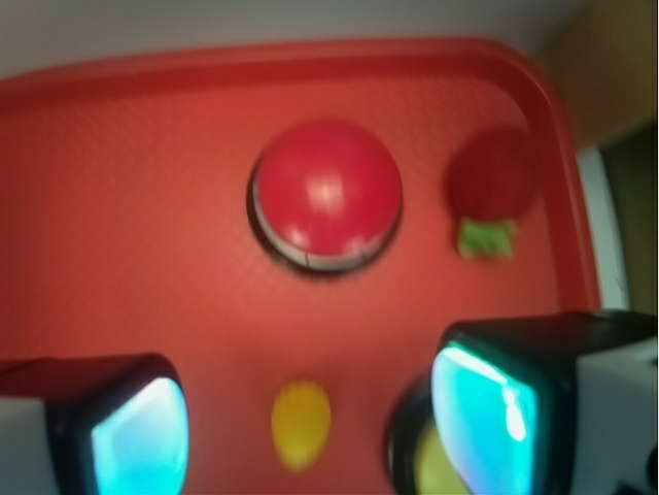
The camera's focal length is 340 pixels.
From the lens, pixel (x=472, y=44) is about 195 mm away.
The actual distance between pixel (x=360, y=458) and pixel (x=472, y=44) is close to 249 mm.
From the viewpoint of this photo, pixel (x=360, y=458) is 183 mm away.
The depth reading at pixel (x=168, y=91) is 202 mm.
